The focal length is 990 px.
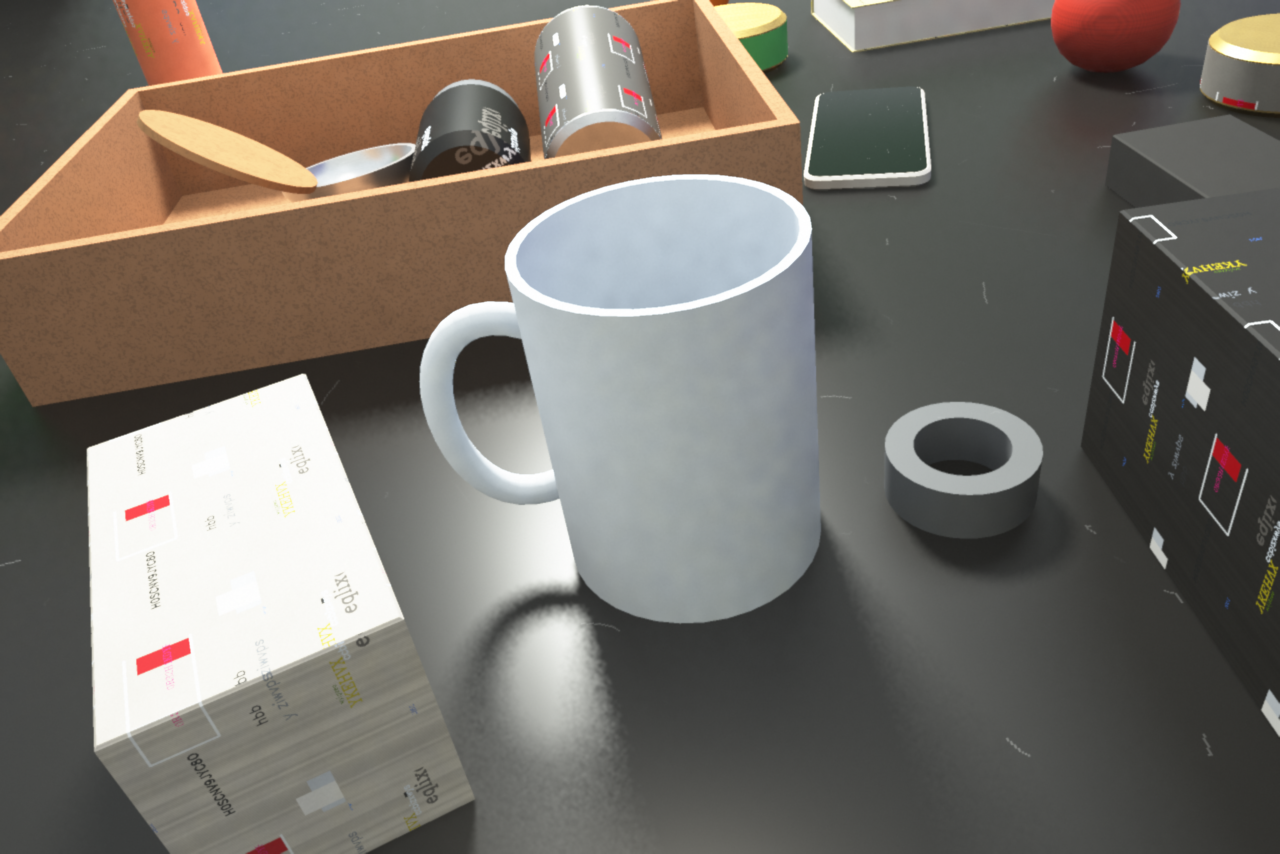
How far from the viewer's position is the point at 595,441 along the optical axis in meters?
0.278

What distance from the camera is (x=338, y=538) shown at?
0.254 meters

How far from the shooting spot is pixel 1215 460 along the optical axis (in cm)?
26.6

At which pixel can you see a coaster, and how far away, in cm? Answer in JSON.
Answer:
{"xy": [226, 152], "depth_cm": 50.7}

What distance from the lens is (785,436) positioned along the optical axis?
0.285 meters

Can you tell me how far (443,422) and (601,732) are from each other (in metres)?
0.106

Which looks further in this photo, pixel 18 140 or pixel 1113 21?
pixel 18 140

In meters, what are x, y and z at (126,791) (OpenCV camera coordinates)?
(-0.113, 0.080, 0.218)

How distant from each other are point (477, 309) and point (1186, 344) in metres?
0.200

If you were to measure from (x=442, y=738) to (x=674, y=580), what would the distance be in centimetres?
8.4

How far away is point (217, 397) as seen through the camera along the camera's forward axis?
463 millimetres

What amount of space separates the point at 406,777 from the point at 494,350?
244mm

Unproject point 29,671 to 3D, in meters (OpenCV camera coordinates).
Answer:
(-0.206, 0.082, 0.334)

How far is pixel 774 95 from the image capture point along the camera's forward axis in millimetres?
473

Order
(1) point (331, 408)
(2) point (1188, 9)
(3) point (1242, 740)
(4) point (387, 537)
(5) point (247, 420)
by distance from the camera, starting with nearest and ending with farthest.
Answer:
1. (3) point (1242, 740)
2. (5) point (247, 420)
3. (4) point (387, 537)
4. (1) point (331, 408)
5. (2) point (1188, 9)

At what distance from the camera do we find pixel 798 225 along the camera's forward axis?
28.0 cm

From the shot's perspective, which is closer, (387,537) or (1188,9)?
(387,537)

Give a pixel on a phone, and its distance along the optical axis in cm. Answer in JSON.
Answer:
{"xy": [868, 140], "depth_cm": 58.6}

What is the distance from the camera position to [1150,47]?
24.15 inches
